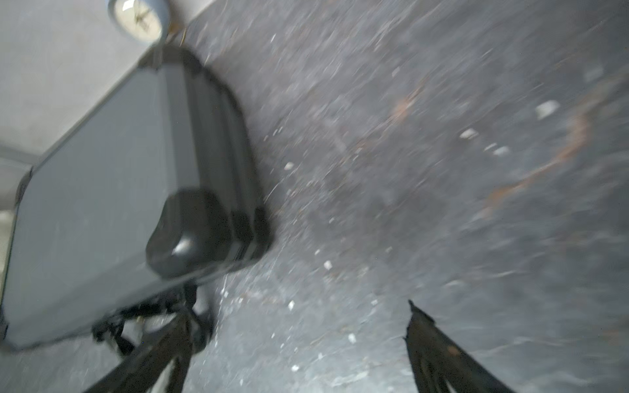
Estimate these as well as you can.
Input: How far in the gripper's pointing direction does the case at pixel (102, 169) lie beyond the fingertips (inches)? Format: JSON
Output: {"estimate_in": 5.4}
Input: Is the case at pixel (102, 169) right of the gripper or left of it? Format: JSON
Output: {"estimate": "left"}
